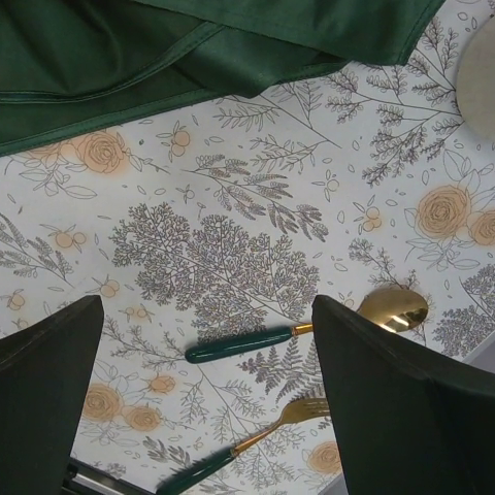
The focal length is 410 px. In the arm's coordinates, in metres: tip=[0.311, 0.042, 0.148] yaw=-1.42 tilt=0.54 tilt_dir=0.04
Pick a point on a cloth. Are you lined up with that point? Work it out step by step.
Cloth: pixel (10, 76)
Spot straight below the gripper: (195, 213)
Offset right in the image ≈ -0.110 m
Offset up in the image ≈ 0.086 m
Image right, in the arm's axes = (cos(yaw), sin(yaw)) = (cos(-1.42), sin(-1.42)) = (0.150, -0.989)
Image up, in the arm's axes = (-sin(yaw), cos(yaw)) = (0.989, 0.150)
Move = offset right × image right + offset up × image up = -0.110 × (0.150, -0.989) + 0.086 × (0.989, 0.150) = (0.069, 0.122) m
New position = tip + move = (0.311, 0.042) + (0.069, 0.122) = (0.380, 0.164) m
Distance to move = √(0.069² + 0.122²) = 0.140 m
Lined up (within 0.02 m)? 0.140 ≥ 0.02, so no
